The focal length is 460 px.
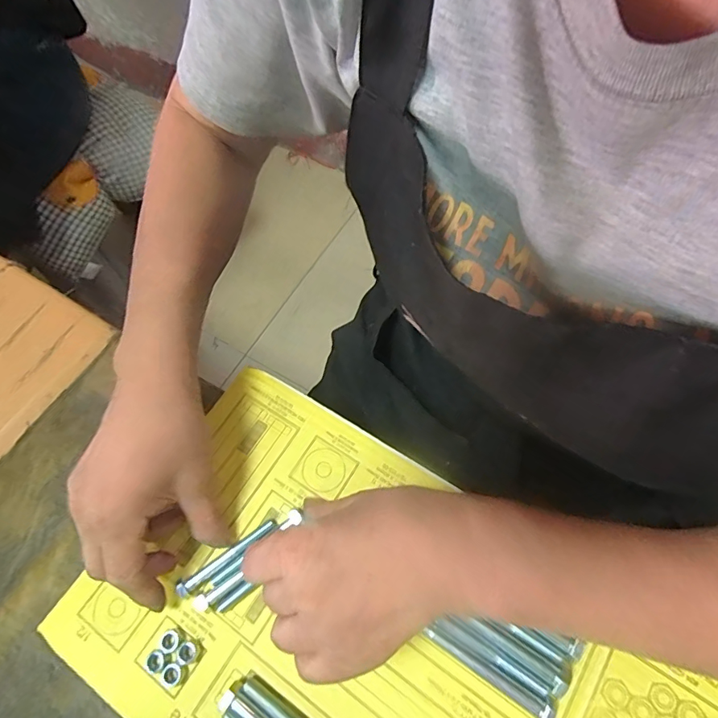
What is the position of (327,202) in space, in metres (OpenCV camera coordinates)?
(-0.086, -0.424, 1.239)

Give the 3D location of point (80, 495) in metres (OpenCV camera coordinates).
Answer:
(-0.150, 0.074, 0.247)

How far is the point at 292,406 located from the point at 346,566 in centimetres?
14.5

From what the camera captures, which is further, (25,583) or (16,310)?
(16,310)

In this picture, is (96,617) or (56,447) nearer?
(96,617)

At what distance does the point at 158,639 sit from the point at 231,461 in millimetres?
113

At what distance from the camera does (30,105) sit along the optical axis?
2.372ft

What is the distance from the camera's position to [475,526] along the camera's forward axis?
212mm

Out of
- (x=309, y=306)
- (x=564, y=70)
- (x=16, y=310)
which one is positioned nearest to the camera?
(x=564, y=70)

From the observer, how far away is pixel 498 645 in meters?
0.262

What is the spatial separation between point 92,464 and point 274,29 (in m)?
0.255

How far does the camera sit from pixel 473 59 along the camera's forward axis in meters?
0.169

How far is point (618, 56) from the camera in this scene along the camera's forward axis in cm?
12.3

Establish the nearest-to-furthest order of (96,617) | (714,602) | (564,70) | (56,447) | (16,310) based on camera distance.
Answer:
(564,70) < (714,602) < (96,617) < (56,447) < (16,310)

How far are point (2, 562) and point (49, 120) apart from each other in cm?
76.0

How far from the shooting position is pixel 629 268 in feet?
0.539

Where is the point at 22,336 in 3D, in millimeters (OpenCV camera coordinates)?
(-272, -18, 370)

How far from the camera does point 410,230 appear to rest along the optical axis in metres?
0.227

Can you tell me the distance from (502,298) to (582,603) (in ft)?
0.449

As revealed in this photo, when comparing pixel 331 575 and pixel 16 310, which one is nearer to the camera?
pixel 331 575

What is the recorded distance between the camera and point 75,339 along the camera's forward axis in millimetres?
370

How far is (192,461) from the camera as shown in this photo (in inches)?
10.72

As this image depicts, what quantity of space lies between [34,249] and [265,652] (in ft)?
2.677
